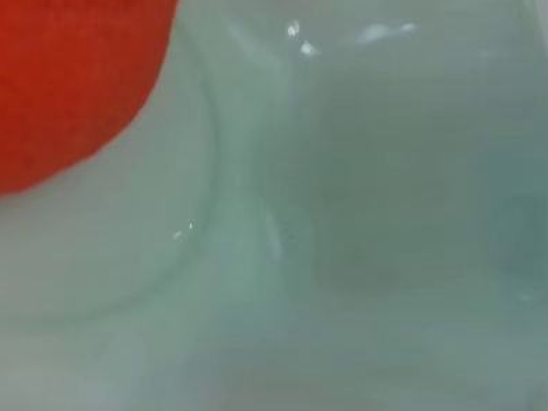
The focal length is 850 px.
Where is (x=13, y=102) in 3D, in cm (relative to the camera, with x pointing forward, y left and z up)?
(13.2, 4.0, 1.6)

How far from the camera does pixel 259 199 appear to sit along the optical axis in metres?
0.210

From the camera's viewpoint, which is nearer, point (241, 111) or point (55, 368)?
point (55, 368)

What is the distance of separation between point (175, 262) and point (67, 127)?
0.056 meters

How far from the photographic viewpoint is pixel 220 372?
19.1 centimetres

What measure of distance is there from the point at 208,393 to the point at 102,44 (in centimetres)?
8.5

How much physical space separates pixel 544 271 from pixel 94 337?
103 millimetres

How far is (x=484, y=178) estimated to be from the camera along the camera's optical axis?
22.1 cm

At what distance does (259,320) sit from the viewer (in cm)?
20.0

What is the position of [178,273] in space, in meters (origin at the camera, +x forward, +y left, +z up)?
(0.191, 0.021, -0.015)

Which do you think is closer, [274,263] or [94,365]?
[94,365]

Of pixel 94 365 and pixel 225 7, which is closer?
pixel 94 365

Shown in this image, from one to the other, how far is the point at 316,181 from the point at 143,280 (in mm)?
58

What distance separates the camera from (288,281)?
0.208 metres

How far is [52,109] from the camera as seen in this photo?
0.453 feet

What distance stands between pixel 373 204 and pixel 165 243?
0.203 ft

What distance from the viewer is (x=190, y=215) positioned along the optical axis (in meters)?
0.197

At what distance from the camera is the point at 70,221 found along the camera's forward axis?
0.179 metres

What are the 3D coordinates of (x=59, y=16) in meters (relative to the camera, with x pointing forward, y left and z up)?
(0.130, 0.032, 0.028)

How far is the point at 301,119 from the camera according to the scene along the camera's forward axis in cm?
22.5

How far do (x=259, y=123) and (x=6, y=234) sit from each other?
0.073 m
